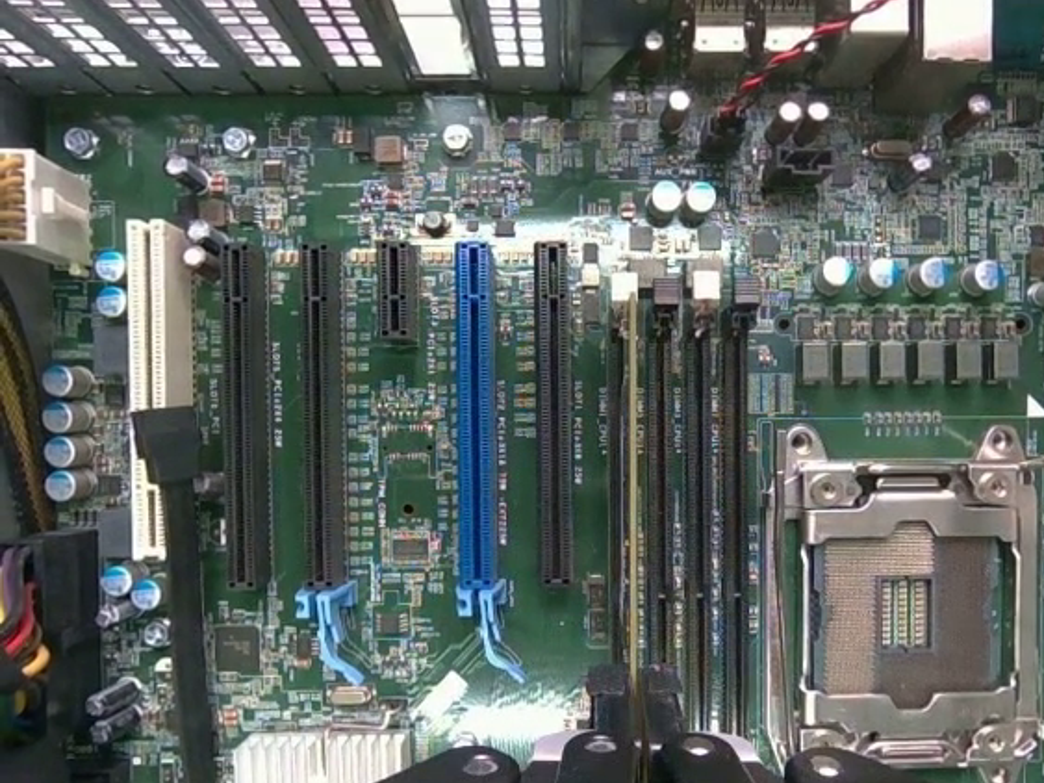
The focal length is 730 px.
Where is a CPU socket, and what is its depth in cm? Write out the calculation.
Location: (916, 563)
Edge pixels: (800, 612), (1037, 603)
Apparent span = sqrt((1037 - 800)**2 + (612 - 603)**2) = 237 px
Real span ~ 6.7 cm
Depth = focal length * real span / apparent span = 730 * 6.7 / 237 = 20.6 cm
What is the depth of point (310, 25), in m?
0.164
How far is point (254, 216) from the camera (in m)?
0.195
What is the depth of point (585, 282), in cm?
19.7
